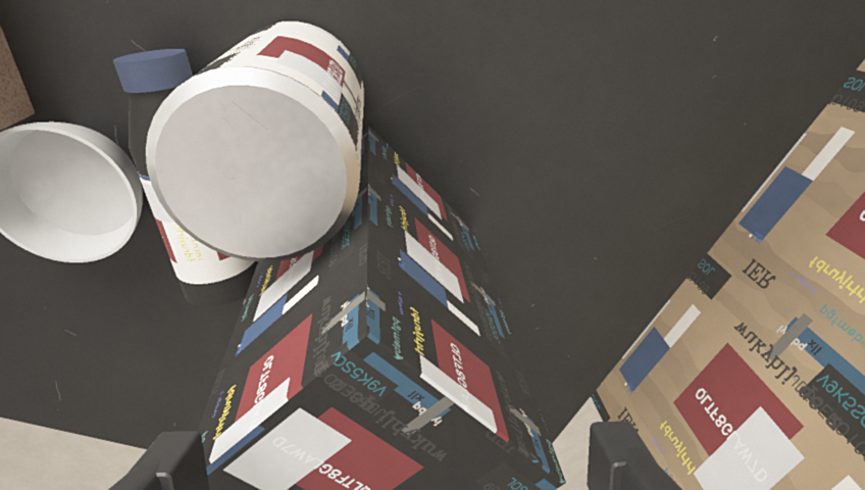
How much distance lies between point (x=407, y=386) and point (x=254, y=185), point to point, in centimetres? approximately 8 centimeters
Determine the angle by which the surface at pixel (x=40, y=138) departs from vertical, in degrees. approximately 90 degrees
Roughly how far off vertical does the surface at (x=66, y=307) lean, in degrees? approximately 90 degrees
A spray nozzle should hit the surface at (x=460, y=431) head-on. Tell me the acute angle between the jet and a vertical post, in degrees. approximately 0 degrees
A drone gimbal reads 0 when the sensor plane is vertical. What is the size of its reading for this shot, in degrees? approximately 60 degrees
